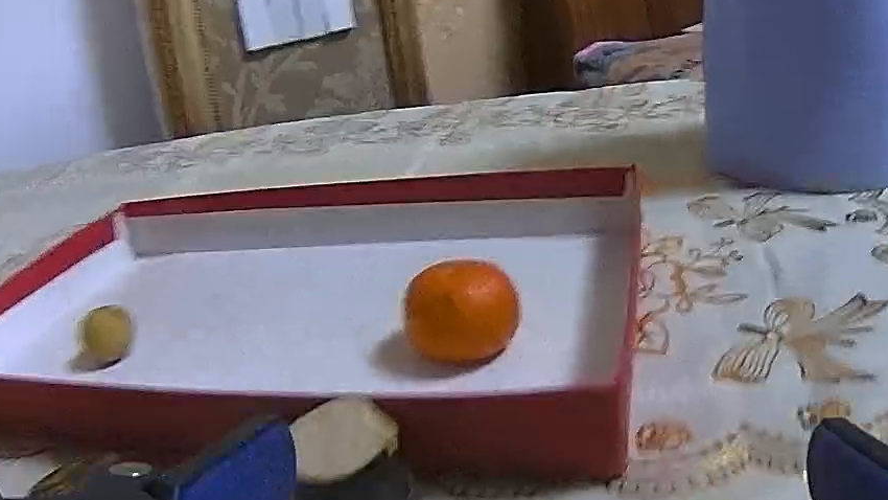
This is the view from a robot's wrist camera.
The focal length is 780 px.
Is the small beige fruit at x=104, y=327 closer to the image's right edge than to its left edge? no
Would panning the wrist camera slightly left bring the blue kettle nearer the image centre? no
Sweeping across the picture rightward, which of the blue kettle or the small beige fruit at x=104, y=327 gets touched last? the blue kettle
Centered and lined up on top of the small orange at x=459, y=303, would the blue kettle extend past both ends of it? yes
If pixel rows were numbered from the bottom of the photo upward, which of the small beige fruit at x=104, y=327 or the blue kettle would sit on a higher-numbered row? the blue kettle
